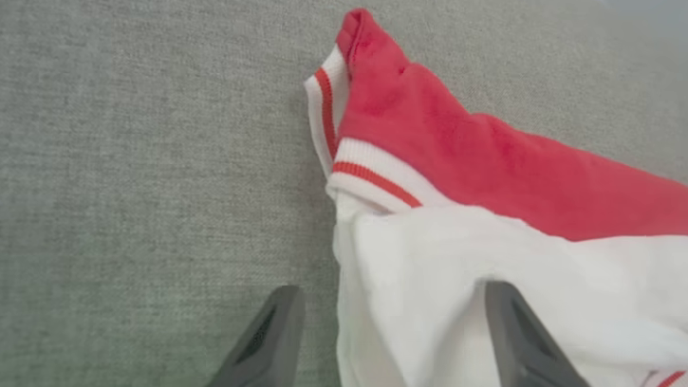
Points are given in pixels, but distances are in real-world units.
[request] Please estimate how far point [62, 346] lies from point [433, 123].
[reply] 4.4 inches
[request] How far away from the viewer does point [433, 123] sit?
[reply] 5.6 inches
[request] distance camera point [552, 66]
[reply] 9.8 inches
